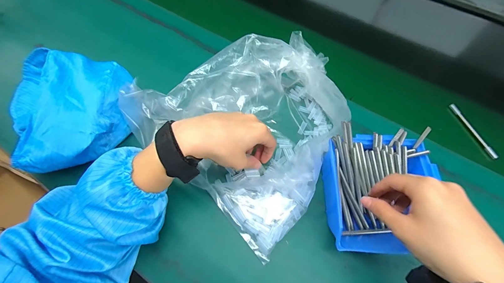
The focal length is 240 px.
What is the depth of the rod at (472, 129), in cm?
40.1
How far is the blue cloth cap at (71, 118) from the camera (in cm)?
37.4
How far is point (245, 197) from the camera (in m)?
0.294
